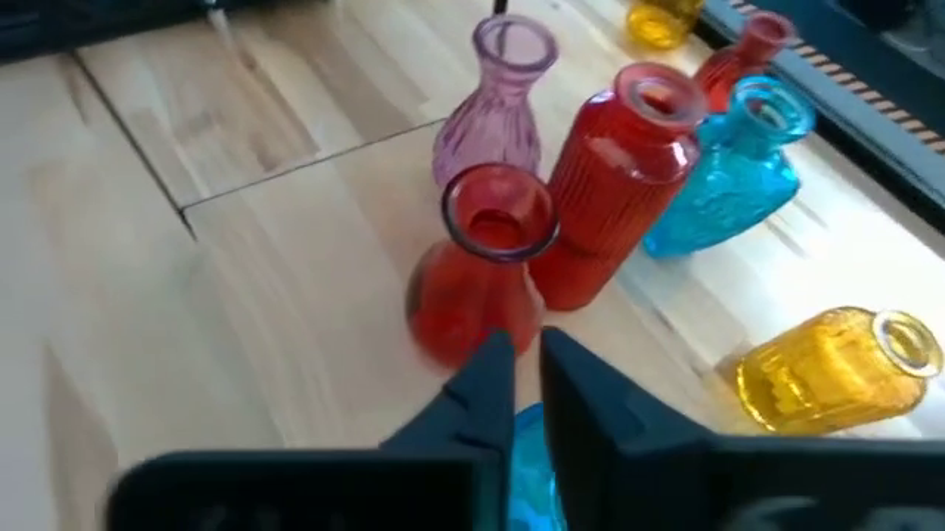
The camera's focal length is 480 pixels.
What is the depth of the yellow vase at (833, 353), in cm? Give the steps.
True size ≈ 6.1 cm
Endpoints: (823, 313), (853, 425)
Size in the image = √((853 - 823)² + (425 - 313)²) = 116 px
Distance = focal length × true size / size in the image = 480 × 6.1 / 116 = 25.2 cm
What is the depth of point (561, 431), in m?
0.08
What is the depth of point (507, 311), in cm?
20.2
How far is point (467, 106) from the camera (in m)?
0.24
